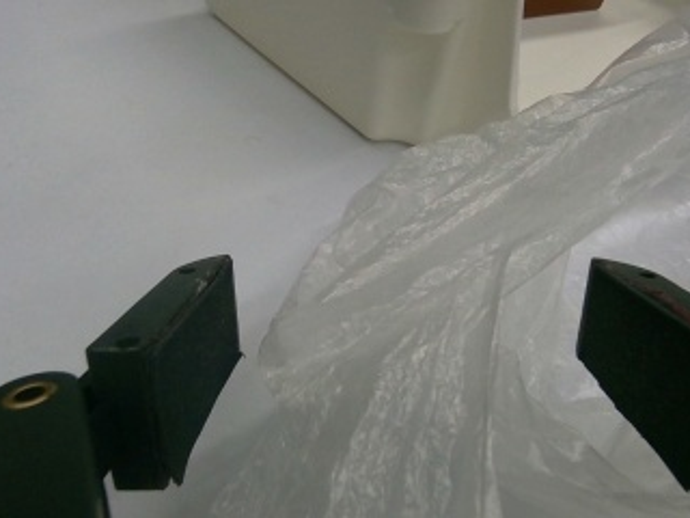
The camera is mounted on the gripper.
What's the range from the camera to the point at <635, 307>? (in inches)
3.1 in or so.

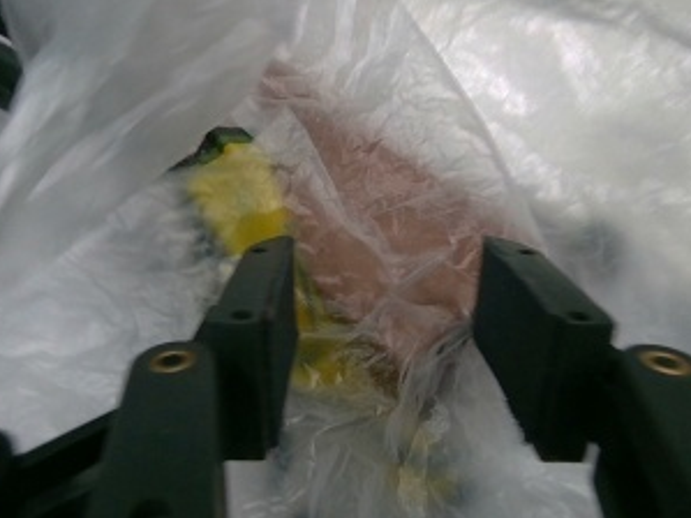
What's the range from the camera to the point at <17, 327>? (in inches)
6.7 in or so.

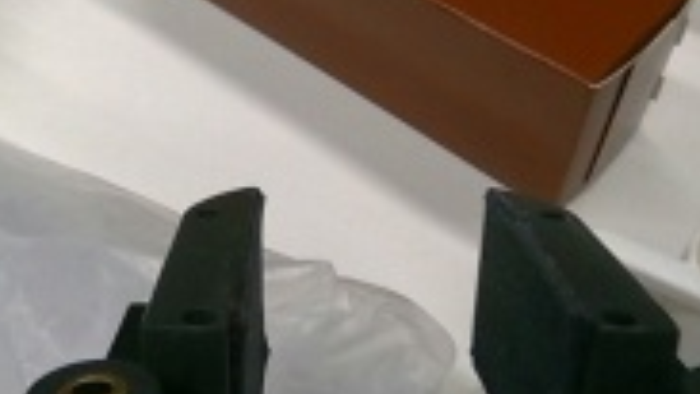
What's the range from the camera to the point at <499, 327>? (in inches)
3.8 in or so.

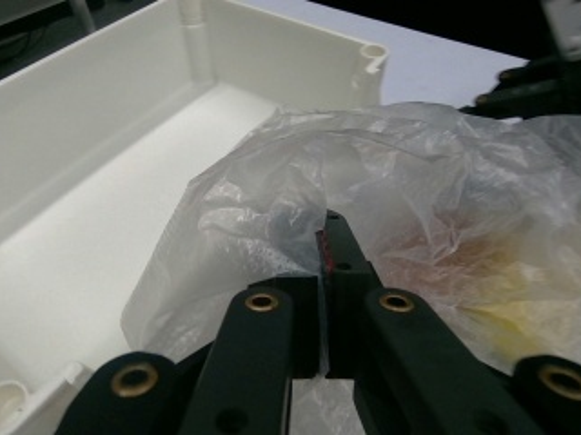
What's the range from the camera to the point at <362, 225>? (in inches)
6.4 in or so.

